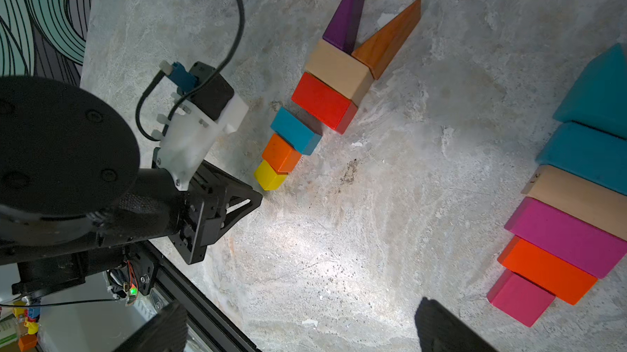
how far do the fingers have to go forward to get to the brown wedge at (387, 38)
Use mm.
185
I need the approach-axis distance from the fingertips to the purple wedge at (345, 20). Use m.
0.209
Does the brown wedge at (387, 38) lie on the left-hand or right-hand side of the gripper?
right
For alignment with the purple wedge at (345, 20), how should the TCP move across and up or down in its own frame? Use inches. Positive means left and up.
[-1.7, 5.1]
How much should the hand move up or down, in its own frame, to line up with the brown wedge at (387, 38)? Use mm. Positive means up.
112
